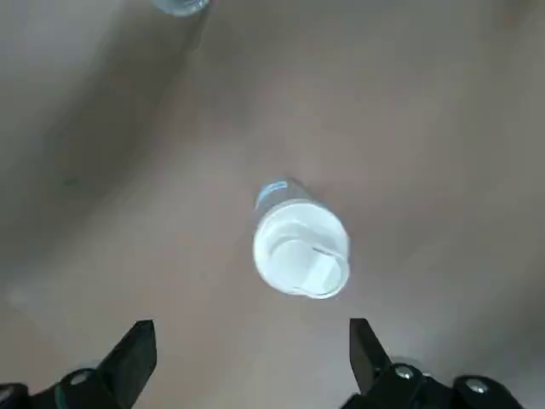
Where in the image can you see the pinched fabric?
Not in view
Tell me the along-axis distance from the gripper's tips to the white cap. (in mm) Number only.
37
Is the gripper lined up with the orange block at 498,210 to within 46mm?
Orange block not visible
